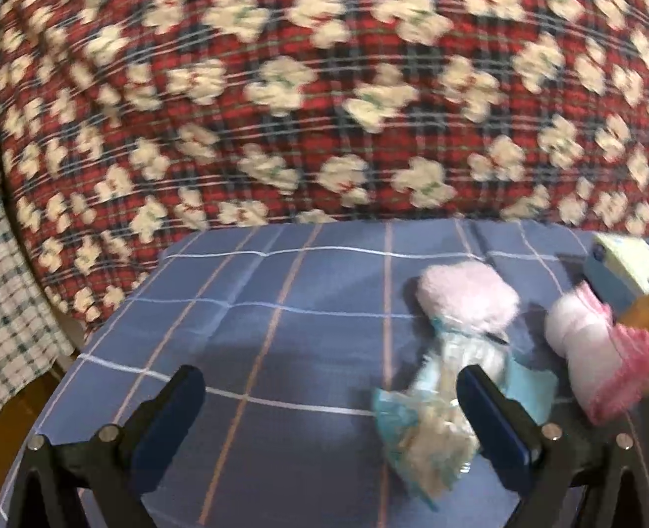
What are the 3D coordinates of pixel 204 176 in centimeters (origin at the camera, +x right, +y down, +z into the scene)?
(-16.9, -12.4, 39.1)

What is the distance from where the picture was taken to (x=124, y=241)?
461mm

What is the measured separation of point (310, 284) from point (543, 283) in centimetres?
23.0

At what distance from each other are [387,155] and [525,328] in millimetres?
235

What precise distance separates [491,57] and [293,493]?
0.415 m

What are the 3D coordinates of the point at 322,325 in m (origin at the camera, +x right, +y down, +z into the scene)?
(-0.001, 0.048, 0.232)

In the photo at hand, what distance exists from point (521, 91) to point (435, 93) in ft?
0.362

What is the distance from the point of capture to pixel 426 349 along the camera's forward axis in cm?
20.0

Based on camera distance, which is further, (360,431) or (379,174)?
(379,174)

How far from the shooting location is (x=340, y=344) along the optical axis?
0.214 m

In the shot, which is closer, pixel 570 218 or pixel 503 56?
pixel 503 56

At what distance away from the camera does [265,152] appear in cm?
34.8

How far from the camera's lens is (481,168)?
1.050 feet

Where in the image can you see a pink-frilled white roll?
(591,349)

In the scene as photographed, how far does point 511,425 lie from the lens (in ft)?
0.213

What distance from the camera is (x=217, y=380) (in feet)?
0.626

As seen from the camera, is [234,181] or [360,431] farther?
[234,181]

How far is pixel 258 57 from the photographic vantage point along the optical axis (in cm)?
27.4
